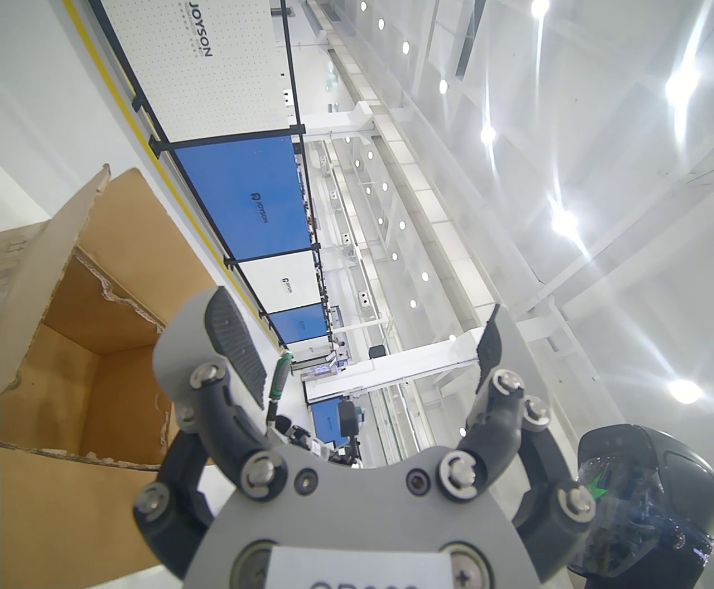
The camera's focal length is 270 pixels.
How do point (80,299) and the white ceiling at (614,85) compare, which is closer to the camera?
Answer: Point (80,299).
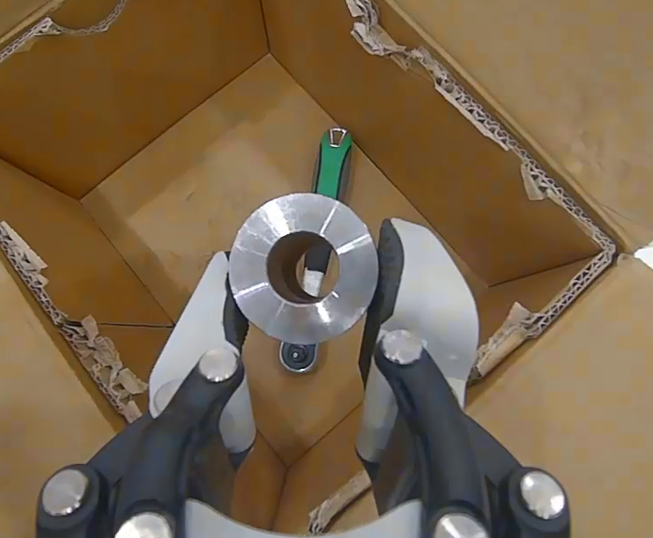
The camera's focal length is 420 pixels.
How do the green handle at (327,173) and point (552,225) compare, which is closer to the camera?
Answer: Point (552,225).
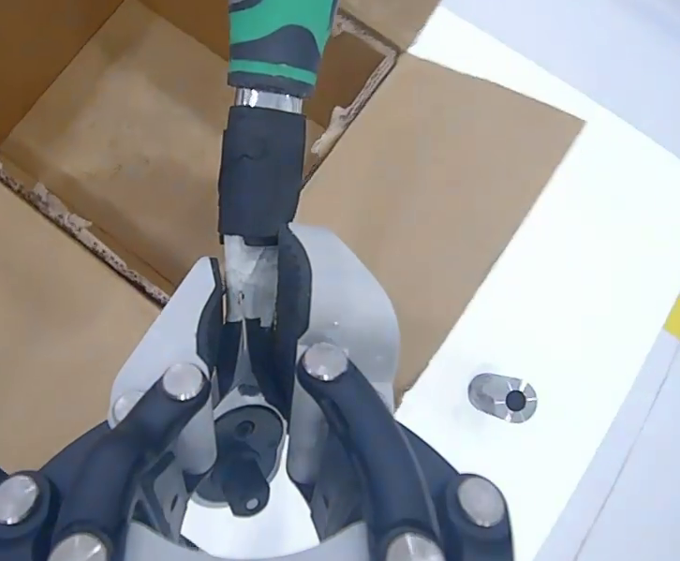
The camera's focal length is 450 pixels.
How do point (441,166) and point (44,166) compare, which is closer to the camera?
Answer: Point (441,166).
